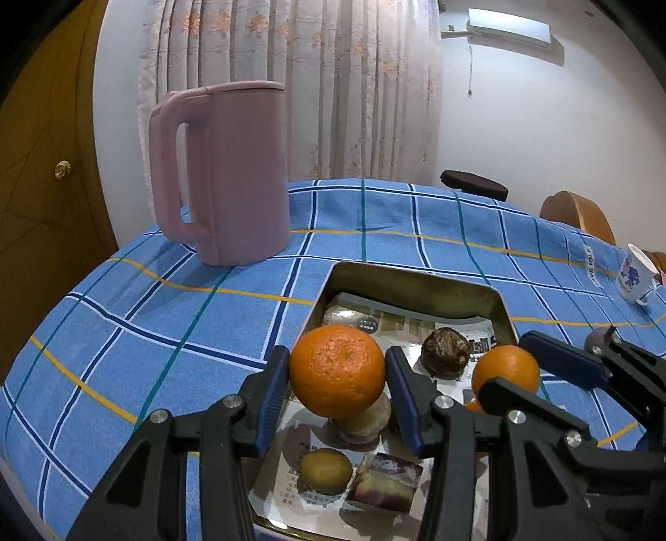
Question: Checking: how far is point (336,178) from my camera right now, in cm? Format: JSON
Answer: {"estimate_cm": 133.8}

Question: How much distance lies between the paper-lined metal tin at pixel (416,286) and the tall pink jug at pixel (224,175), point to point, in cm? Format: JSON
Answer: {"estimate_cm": 22.1}

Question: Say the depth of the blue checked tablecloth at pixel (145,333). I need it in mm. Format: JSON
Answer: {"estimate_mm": 186}

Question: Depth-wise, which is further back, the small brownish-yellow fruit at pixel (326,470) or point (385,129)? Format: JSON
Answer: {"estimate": "point (385,129)"}

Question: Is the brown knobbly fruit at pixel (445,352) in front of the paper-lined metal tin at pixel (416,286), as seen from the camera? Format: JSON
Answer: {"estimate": true}

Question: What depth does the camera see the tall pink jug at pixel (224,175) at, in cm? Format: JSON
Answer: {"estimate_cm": 23.3}

